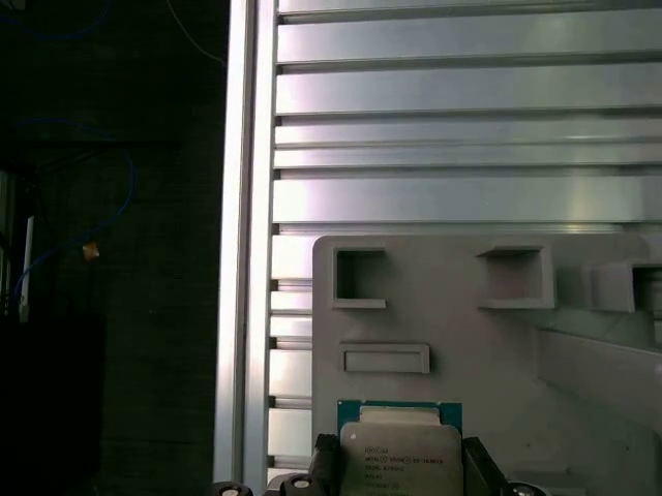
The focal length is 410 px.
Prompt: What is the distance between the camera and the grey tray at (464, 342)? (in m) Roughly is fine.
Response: It's about 0.26 metres away.

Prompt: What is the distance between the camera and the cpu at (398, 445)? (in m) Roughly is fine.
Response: It's about 0.12 metres away.

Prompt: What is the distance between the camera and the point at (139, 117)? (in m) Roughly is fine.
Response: It's about 1.19 metres away.

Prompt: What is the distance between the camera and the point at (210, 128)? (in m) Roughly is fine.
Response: It's about 1.17 metres away.

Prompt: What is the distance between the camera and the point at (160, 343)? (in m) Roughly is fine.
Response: It's about 1.12 metres away.

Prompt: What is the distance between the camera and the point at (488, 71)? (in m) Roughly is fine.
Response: It's about 0.29 metres away.

